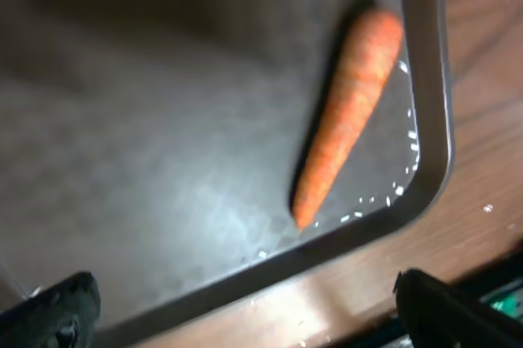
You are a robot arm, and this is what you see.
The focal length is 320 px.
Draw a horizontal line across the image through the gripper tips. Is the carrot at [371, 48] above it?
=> Yep.
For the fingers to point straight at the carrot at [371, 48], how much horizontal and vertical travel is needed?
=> 0.063 metres to the right and 0.061 metres up, roughly.
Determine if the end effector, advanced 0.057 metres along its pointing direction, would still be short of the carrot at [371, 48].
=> Yep
